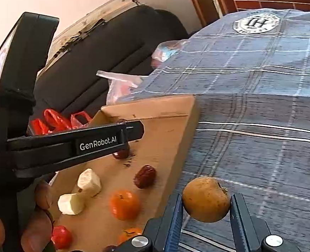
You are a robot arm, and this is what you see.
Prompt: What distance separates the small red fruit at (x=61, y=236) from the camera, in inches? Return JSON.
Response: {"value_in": 9.9}

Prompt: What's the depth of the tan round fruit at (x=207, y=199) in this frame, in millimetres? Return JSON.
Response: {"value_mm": 103}

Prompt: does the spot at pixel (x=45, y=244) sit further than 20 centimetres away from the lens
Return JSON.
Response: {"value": false}

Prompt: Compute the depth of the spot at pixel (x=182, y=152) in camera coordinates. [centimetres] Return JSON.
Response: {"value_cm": 26.0}

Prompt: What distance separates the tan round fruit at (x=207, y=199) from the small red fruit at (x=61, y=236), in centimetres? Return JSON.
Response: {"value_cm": 24.2}

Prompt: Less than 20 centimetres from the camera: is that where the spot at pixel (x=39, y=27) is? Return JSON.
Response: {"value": true}

